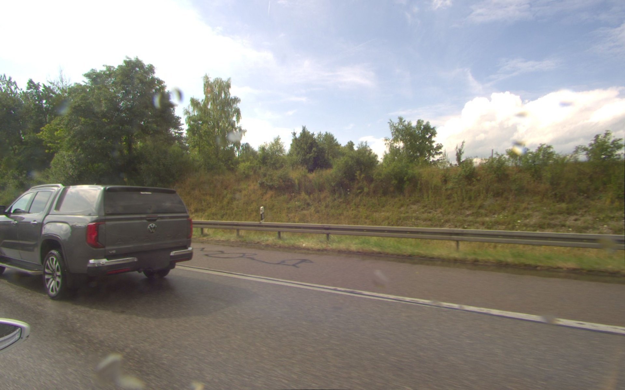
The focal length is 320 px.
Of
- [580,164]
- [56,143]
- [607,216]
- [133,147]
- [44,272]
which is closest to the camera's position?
[44,272]

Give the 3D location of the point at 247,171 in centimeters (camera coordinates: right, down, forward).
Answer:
(-485, -210, 2385)

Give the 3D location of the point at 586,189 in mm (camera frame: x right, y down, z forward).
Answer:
(11427, -457, 13342)

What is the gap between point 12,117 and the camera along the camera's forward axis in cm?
3632

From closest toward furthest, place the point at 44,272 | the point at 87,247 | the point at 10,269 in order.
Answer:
the point at 87,247, the point at 44,272, the point at 10,269

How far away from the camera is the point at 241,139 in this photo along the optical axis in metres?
51.5

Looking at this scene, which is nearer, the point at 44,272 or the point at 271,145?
the point at 44,272

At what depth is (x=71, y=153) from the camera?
80.9 feet

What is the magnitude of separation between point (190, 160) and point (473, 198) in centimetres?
2114

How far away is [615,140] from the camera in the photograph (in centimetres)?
1414

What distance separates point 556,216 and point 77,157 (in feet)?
102

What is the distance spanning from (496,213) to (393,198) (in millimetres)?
4959

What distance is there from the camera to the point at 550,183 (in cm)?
1369

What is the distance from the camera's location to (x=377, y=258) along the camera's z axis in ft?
29.7

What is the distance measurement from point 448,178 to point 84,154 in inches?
1139

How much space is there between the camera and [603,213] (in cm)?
1216

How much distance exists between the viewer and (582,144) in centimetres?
1352

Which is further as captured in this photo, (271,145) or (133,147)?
(271,145)

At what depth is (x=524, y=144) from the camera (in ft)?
54.0

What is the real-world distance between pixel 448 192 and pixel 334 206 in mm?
5942

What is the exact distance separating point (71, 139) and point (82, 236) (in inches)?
1166

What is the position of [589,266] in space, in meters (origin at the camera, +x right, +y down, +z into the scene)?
(5.94, 1.35, 6.86)

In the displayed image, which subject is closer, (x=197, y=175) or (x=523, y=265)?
(x=523, y=265)
